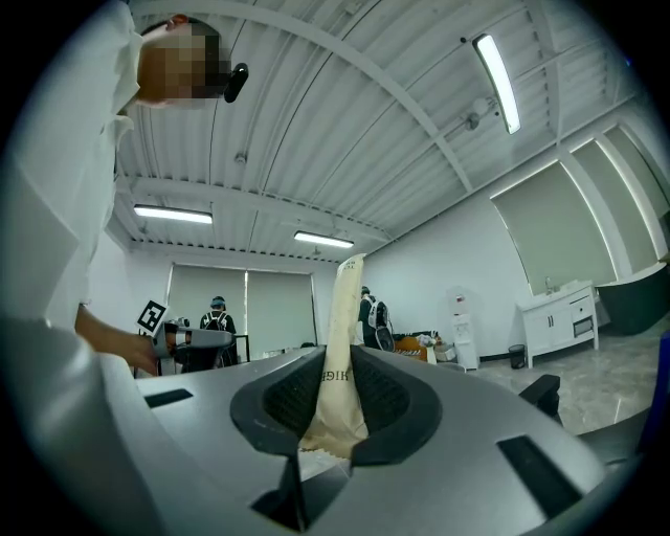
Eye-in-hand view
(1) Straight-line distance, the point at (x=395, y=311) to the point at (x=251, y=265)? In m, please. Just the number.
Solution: 3.61
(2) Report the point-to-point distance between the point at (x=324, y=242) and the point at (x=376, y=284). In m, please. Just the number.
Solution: 1.91
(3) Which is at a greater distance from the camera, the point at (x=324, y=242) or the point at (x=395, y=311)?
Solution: point at (x=395, y=311)
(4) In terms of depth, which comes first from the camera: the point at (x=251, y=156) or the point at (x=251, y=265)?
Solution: point at (x=251, y=156)
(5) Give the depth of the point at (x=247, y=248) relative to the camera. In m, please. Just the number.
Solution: 3.44
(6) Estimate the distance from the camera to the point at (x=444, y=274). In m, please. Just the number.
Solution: 2.64
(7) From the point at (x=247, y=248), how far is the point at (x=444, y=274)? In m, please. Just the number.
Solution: 4.26
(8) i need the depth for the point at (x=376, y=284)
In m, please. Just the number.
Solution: 3.99
